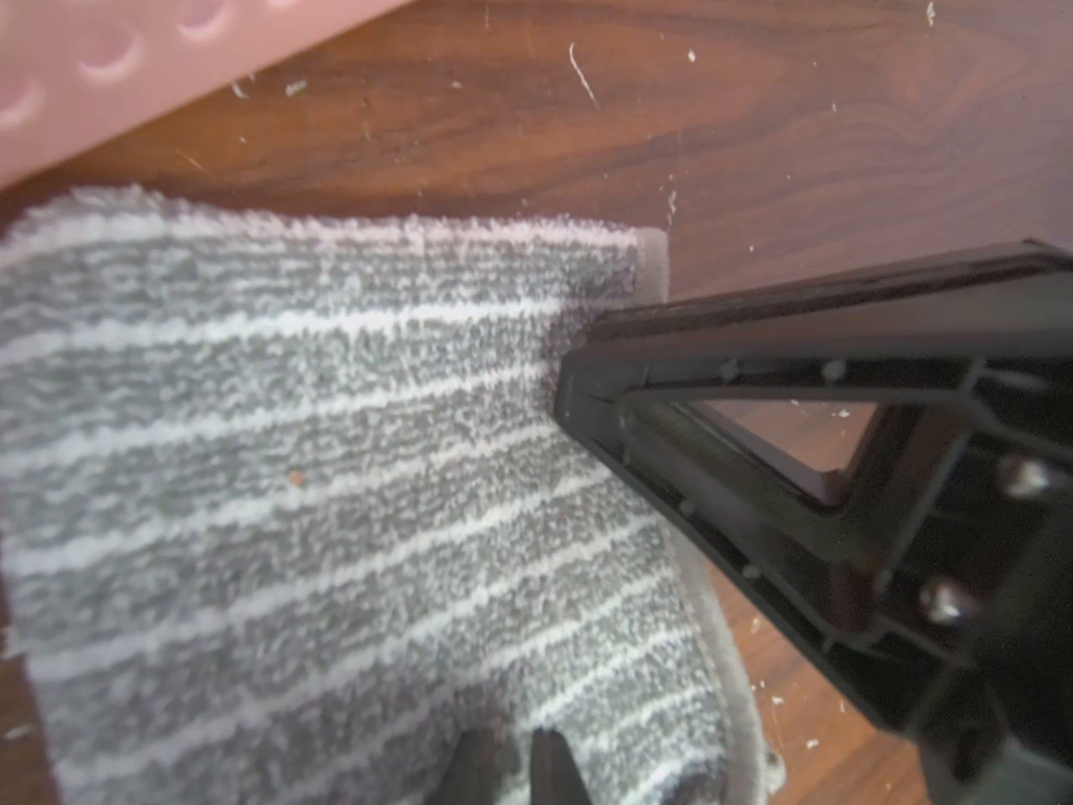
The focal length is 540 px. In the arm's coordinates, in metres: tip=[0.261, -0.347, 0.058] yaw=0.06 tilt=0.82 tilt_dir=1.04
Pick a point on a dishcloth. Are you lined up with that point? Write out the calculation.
Dishcloth: at (322, 559)
Going straight down, the gripper lands at: (473, 695)
Gap right in the picture ≈ -0.031 m
Gap up in the picture ≈ 0.026 m
Picture right, in the arm's axes = (cos(yaw), sin(yaw)) = (cos(0.06), sin(0.06)) = (0.998, 0.060)
Picture up, in the arm's axes = (-sin(yaw), cos(yaw)) = (-0.060, 0.998)
Move = gap right × picture right + gap up × picture up = -0.031 × (0.998, 0.060) + 0.026 × (-0.060, 0.998) = (-0.032, 0.024) m
Target = tip + move = (0.261, -0.347) + (-0.032, 0.024) = (0.229, -0.323) m
Length of the move = √((-0.032)² + 0.024²) = 0.040 m
Lined up (within 0.02 m)? 0.040 ≥ 0.02, so no
